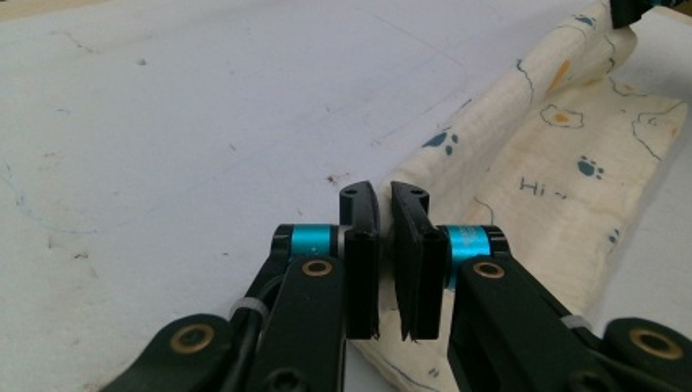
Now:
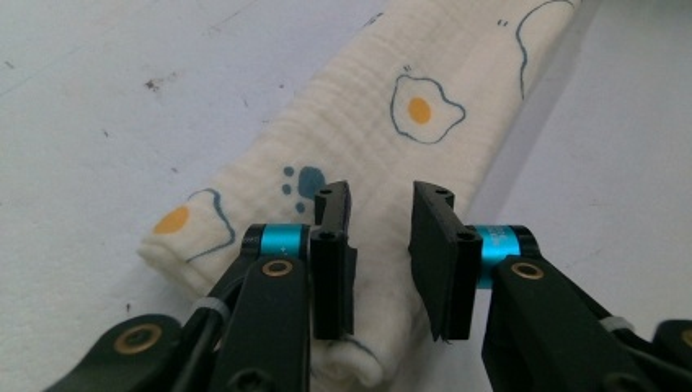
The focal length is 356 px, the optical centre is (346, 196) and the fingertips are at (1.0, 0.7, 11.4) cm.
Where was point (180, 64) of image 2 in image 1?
[352, 166]
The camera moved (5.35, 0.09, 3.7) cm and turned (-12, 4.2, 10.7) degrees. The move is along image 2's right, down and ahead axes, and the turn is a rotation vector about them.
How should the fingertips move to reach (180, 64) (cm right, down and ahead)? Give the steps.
Same point in image 1: (352, 166)
Lens distortion: small
Corrected for the turn = (352, 166) rotated by (12, -4.2, -10.7) degrees = (313, 91)
Shift in x = 313 - 180 = 133 px
Pixels from centre = 313 - 346 = -33 px
Depth = (focal length * move right - pixels from centre * move ahead) / shift = (356 * 5.35 - (-33) * 3.7) / 133 = (1904.6 - (-122.1)) / 133 = 2026.7 / 133 = 15.2 cm
Right of the camera = (x - centre x) * depth / focal length = (180 - 346) * 15.2 / 356 = -7.1 cm
Down from the camera = (y - centre y) * depth / focal length = (64 - 196) * 15.2 / 356 = -5.6 cm
Offset = (right, down, depth) - fingertips = (-7.1, -5.6, 15.2) - (1.0, 0.7, 11.4) = (-8.1, -6.3, 3.8) cm
Between the fingers? no
